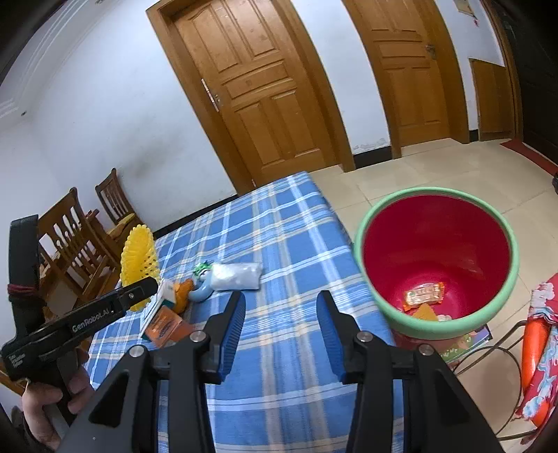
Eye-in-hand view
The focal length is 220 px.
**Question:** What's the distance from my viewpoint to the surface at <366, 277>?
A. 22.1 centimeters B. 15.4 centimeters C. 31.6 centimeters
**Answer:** A

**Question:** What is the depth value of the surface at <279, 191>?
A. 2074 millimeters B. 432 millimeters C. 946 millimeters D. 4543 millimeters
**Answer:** B

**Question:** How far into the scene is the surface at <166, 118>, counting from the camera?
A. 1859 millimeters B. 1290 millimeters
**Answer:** B

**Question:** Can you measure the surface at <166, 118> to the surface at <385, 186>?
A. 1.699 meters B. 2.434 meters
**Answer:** A

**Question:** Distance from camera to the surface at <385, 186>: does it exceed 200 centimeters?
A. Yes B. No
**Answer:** B

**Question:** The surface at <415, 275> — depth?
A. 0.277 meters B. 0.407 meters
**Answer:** B

